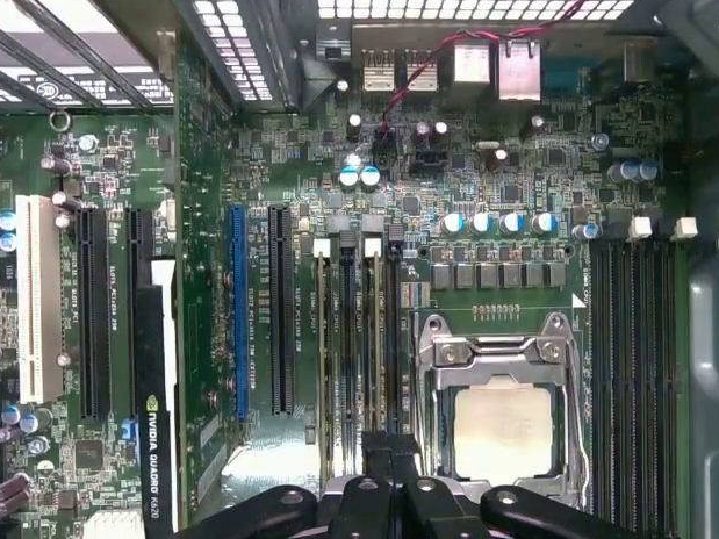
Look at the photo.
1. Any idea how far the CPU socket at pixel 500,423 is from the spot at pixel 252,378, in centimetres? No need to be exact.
Looks like 11 centimetres.
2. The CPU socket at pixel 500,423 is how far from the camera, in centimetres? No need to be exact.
Its depth is about 20 centimetres.
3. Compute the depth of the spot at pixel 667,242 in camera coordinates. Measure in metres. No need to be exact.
It's about 0.20 metres away.
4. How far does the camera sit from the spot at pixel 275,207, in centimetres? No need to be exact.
About 20 centimetres.
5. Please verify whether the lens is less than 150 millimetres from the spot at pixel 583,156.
no
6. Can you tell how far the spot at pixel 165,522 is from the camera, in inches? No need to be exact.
About 5 inches from the camera.
